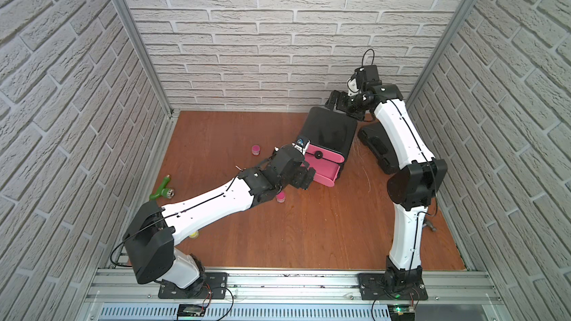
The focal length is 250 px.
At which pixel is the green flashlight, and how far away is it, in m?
(163, 191), 0.924 m
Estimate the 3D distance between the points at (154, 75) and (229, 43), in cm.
37.8
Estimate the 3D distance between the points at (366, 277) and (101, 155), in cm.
91.7
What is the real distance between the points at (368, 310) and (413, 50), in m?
0.958
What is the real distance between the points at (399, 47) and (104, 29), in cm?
107.8
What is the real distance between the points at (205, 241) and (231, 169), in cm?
28.9
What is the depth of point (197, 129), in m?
1.164
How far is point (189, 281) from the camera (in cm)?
62.2
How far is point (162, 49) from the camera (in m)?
1.009
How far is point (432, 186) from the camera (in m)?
0.564
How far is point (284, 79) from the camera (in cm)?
112.6
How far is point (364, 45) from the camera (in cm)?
99.7
